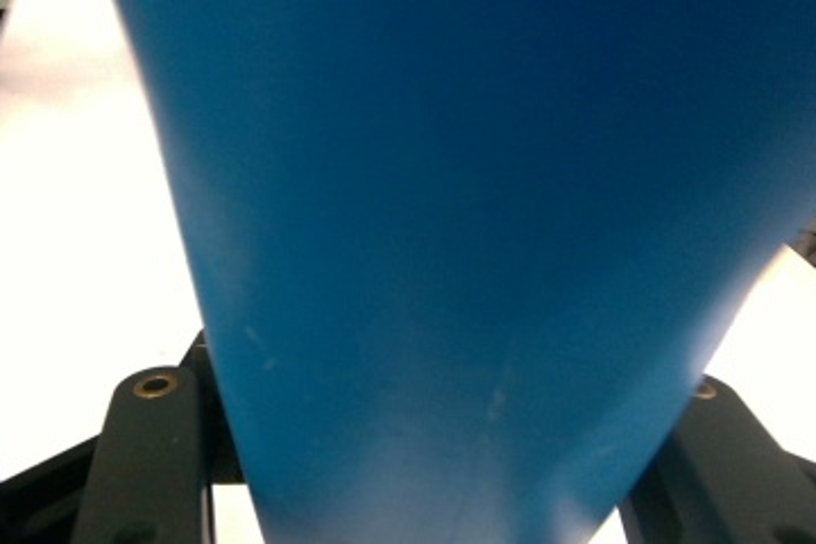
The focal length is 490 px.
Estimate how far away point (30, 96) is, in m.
0.377
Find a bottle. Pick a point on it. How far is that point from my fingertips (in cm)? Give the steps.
Where the fingertips would meet: at (384, 309), depth ≈ 11.2 cm
Bottle: at (479, 205), depth ≈ 3.9 cm
Forward = object depth - fingertip depth = 3.9 - 11.2 = -7.3 cm
Right of the fingertips ≈ 0.2 cm
Down from the fingertips ≈ -1.4 cm
Total distance = sqrt(forward^2 + right^2 + down^2) = sqrt((-7.3)^2 + 0.2^2 + (-1.4)^2) = 7.4 cm
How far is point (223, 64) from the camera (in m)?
0.036
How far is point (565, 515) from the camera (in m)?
0.071
